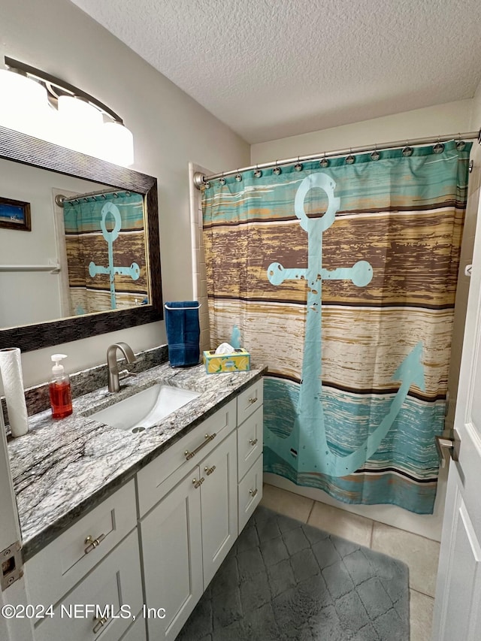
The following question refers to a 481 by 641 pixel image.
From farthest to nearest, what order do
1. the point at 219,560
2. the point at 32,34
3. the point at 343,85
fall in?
the point at 343,85 → the point at 219,560 → the point at 32,34

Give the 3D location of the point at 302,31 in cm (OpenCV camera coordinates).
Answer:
(25, -118, 124)

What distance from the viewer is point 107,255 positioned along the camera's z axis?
139 centimetres

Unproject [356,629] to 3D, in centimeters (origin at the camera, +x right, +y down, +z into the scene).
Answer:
(47, 124, 122)

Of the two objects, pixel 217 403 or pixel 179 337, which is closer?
pixel 217 403

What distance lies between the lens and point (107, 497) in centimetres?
79

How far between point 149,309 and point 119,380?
16.2 inches

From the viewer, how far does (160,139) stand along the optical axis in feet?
5.22

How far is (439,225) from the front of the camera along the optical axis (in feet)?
4.59

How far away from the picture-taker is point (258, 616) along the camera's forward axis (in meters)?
1.26

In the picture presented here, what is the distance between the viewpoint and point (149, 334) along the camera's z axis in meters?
1.65

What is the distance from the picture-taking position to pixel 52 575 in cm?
67

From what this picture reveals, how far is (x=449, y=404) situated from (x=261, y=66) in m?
1.99

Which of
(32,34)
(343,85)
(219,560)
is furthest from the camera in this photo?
(343,85)

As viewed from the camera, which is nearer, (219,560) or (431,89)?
(219,560)

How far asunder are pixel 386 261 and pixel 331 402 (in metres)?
0.81

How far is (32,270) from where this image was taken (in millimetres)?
1111

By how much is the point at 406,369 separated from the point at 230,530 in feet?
3.83

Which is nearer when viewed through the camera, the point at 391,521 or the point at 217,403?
the point at 217,403

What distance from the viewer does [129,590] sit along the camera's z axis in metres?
0.87

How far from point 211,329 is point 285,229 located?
2.58 ft

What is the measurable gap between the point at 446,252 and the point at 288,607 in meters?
1.72

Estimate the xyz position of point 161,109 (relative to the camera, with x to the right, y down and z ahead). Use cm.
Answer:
(-41, -110, 157)
